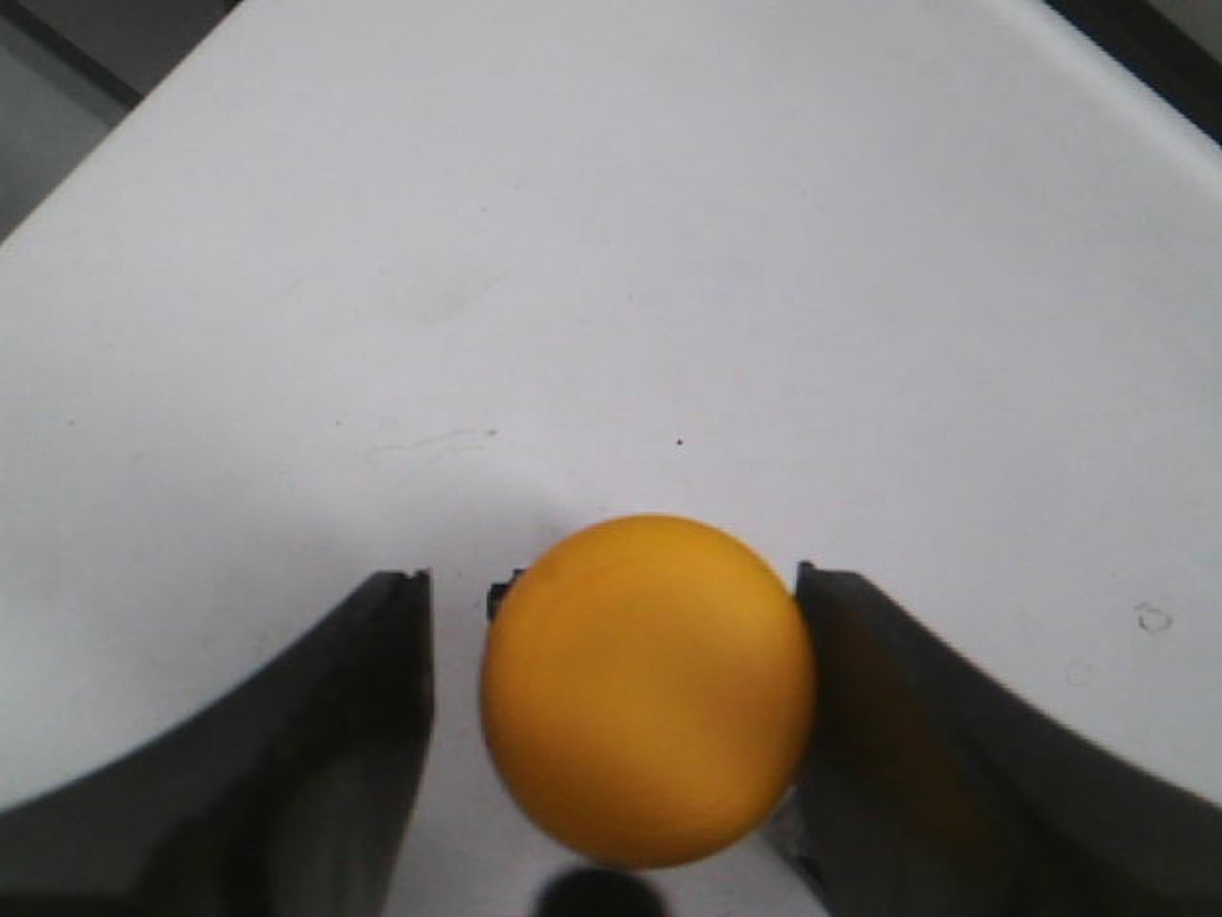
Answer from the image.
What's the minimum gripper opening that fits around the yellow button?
The yellow button has a width of 38mm.
